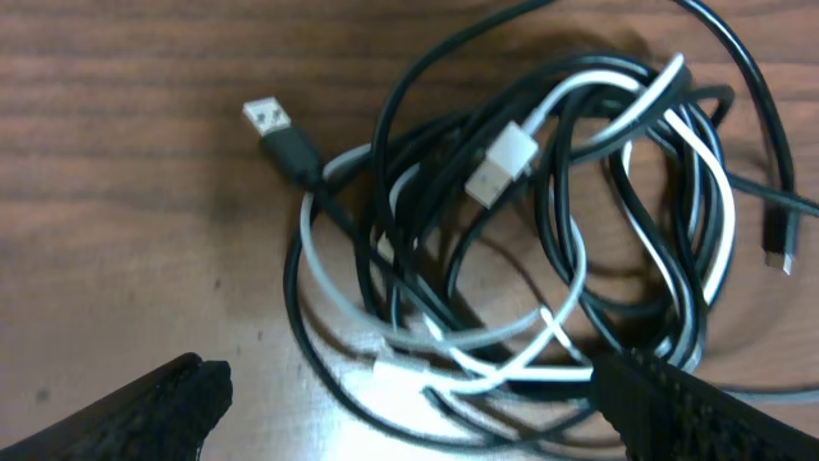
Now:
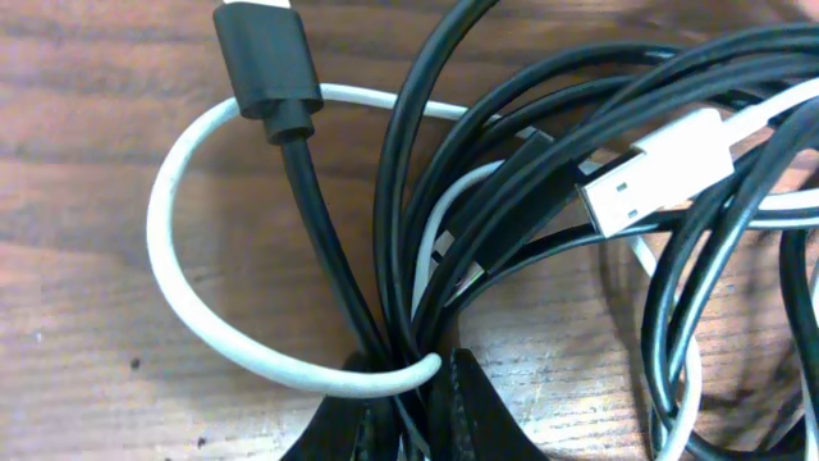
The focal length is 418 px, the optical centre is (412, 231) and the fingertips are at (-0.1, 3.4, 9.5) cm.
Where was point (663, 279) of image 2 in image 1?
[539, 206]
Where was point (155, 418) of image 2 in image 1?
[230, 319]
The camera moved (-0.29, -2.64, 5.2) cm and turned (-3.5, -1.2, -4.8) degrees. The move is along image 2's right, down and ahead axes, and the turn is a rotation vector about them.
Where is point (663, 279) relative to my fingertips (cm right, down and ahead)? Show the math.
Match in image 1: (539, 206)
Lens distortion: small
With the camera's turn undone = (539, 206) rotated by (3.5, 1.2, 4.8) degrees = (552, 191)
Parallax in x = 552 − 663 = -111 px
Pixels from centre = 552 − 412 = 140 px
Depth = (focal length × move right − pixels from centre × move ahead) ÷ parallax = (418 × (-0.29) − 140 × 5.2) ÷ (-111) = (-121.22 − 728) ÷ (-111) = -849.22 ÷ (-111) = 7.7 cm
Right of the camera = (x − centre x) × depth ÷ focal length = (663 − 412) × 7.7 ÷ 418 = 4.6 cm
Down from the camera = (y − centre y) × depth ÷ focal length = (279 − 231) × 7.7 ÷ 418 = 0.9 cm
Offset = (right, down, depth) − fingertips = (4.6, 0.9, 7.7) − (-0.1, 3.4, 9.5) = (4.7, -2.5, -1.8) cm
Between the fingers? no
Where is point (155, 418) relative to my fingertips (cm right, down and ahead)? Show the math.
Match in image 1: (230, 319)
Lens distortion: small
With the camera's turn undone = (230, 319) rotated by (3.5, 1.2, 4.8) degrees = (237, 277)
Parallax in y = 277 − 418 = -141 px
Pixels from centre = 277 − 231 = 46 px
Depth = (focal length × move down − pixels from centre × move ahead) ÷ parallax = (418 × (-2.64) − 46 × 5.2) ÷ (-141) = (-1103.52 − 239.2) ÷ (-141) = -1342.72 ÷ (-141) = 9.5 cm
Right of the camera = (x − centre x) × depth ÷ focal length = (155 − 412) × 9.5 ÷ 418 = -5.8 cm
Down from the camera = (y − centre y) × depth ÷ focal length = (418 − 231) × 9.5 ÷ 418 = 4.2 cm
Offset = (right, down, depth) − fingertips = (-5.8, 4.2, 9.5) − (-0.1, 3.4, 9.5) = (-5.7, 0.8, 0.0) cm
Between the fingers? no
